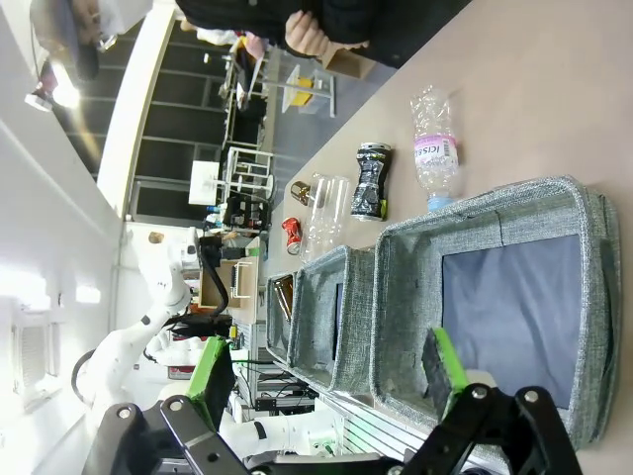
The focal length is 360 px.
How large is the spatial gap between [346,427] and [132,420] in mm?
999

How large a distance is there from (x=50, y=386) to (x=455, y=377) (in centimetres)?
376.8

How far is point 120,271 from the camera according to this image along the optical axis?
17.375ft

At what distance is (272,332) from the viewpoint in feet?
3.426

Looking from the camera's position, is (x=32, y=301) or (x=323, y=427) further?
(x=32, y=301)

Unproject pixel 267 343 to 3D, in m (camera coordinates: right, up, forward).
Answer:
(-0.150, -0.298, 1.045)

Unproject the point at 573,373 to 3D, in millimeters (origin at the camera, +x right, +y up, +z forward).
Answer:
(224, -113, 245)

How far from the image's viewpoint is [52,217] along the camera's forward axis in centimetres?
274.7

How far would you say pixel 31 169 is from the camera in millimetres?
2184

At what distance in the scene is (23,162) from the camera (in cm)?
203.9

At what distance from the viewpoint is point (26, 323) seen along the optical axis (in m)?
2.208

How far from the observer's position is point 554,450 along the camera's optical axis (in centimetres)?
6.6

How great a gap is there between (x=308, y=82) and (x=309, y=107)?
0.287 metres

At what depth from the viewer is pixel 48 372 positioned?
255.1 centimetres

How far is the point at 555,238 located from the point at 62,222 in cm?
390.7

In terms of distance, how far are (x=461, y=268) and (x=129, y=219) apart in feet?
19.754

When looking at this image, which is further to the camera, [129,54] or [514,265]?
[129,54]

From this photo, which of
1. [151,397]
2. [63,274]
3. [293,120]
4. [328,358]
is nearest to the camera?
[328,358]

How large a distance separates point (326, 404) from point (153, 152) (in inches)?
226.33

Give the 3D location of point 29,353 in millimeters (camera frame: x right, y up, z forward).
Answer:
(-2389, -907, 2196)

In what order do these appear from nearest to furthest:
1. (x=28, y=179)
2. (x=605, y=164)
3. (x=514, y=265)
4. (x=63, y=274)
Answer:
(x=605, y=164) < (x=514, y=265) < (x=28, y=179) < (x=63, y=274)

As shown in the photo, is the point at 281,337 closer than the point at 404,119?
No

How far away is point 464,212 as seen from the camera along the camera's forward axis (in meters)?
0.318
